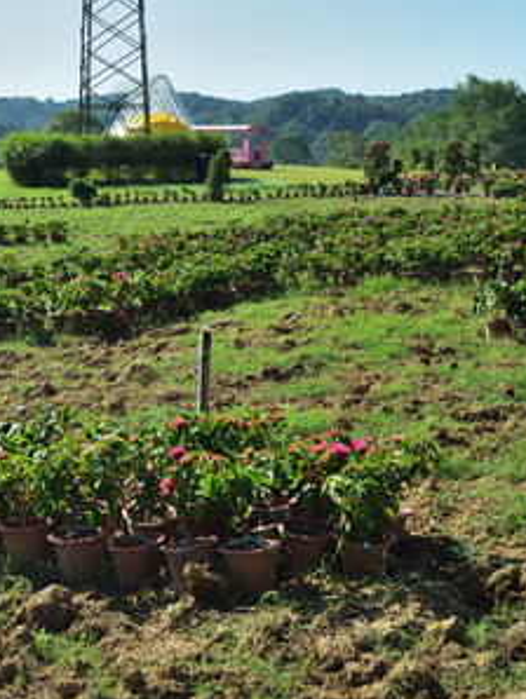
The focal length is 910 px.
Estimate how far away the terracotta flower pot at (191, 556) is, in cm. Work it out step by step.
Edge pixels: (165, 563), (218, 548)
Real span ~ 29.3 cm
Span in pixels = sqrt((218 - 165)**2 + (563 - 548)**2) = 55 px
Depth = focal length * real span / span in pixels = 910 * 29.3 / 55 = 484.8 cm
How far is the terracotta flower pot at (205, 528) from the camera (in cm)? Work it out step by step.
Edge pixels: (178, 527), (227, 527)
Real span ~ 27.2 cm
Span in pixels = 227 - 178 = 49 px
Depth = focal length * real span / span in pixels = 910 * 27.2 / 49 = 505.1 cm
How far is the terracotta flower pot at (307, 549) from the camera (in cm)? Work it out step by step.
Edge pixels: (282, 543), (332, 543)
Real span ~ 27.2 cm
Span in pixels = 332 - 282 = 50 px
Depth = focal length * real span / span in pixels = 910 * 27.2 / 50 = 495.0 cm
